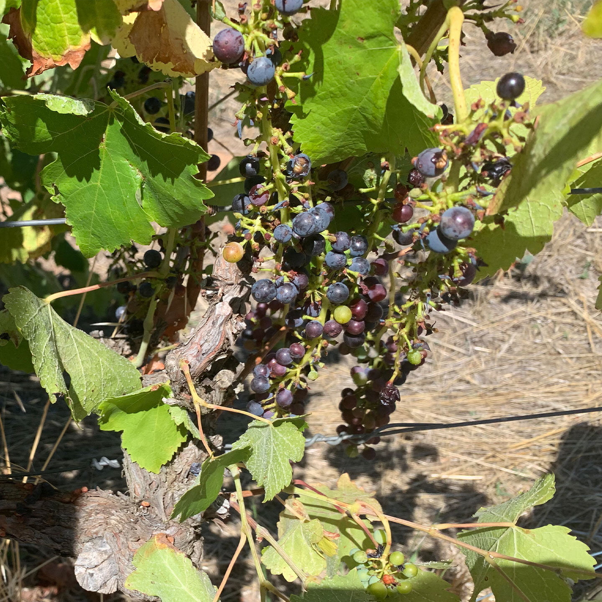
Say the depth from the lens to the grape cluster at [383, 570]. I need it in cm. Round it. The distance from the camera to the grape cluster at [383, 570] is 42 cm.
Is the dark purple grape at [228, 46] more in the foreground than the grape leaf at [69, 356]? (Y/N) Y
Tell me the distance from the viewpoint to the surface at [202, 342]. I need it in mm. In this image, the depth of the surface at [202, 342] is roughly 442 mm.
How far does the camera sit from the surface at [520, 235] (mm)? Measured from the camera, the surface at [520, 235] is 412 mm away.
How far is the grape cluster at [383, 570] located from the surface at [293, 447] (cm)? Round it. The grape cluster at [383, 570] and the surface at [293, 447] sit about 7 cm from each other.
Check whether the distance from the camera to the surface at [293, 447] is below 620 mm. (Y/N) Y
